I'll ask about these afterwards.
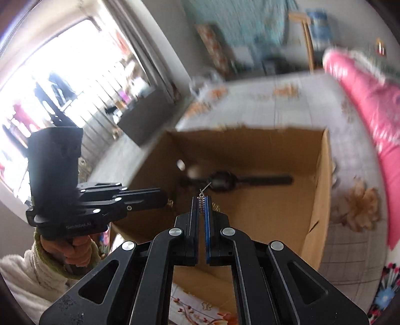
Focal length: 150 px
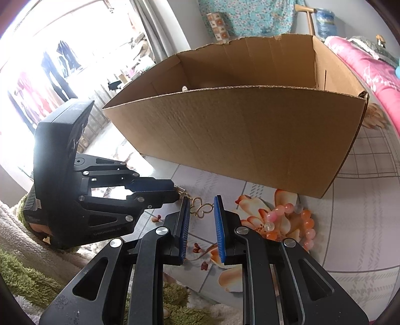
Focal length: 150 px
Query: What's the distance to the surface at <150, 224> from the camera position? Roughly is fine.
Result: Estimated at 17 centimetres.
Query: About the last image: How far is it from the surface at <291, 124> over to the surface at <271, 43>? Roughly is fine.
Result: 22 centimetres
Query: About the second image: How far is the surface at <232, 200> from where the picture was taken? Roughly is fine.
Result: Around 15 centimetres.
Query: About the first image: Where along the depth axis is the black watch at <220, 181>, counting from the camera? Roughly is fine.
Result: Depth: 29 centimetres.
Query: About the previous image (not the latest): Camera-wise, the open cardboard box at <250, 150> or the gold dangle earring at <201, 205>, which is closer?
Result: The gold dangle earring, I think.
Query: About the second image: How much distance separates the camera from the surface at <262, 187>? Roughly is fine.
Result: Looks like 15 centimetres.
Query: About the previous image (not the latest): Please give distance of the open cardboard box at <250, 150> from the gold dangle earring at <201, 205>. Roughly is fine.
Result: 18 centimetres
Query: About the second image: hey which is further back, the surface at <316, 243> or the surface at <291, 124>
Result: That would be the surface at <316, 243>.
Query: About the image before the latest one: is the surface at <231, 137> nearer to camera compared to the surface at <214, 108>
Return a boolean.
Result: True
